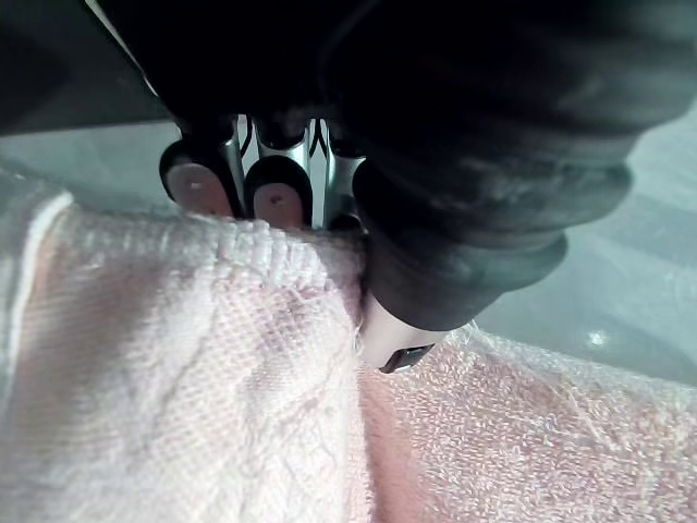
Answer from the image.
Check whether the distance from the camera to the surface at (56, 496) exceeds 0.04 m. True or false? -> true
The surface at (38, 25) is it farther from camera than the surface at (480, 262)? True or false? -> true
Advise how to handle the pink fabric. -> Pinch the hemmed edge gently.
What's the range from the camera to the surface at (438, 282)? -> 0.078 m
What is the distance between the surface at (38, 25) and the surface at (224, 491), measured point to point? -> 0.255 m
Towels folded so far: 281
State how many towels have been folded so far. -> So far, 281 towels have been folded.
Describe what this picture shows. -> A black robotic hand with pale fingertips is at the edge of a pale pink terry fabric over a smooth grey surface.
